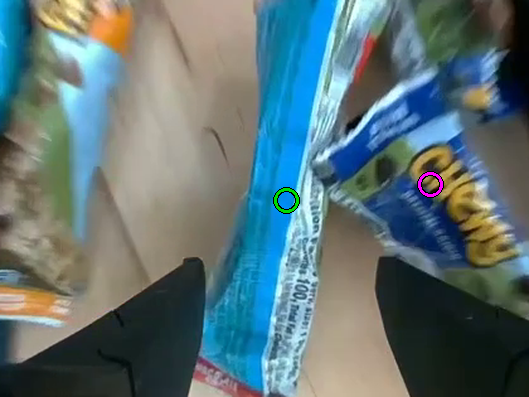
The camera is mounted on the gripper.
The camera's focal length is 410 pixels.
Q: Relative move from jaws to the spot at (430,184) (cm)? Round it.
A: You'd move 3 cm to the right, 3 cm up and 0 cm forward.
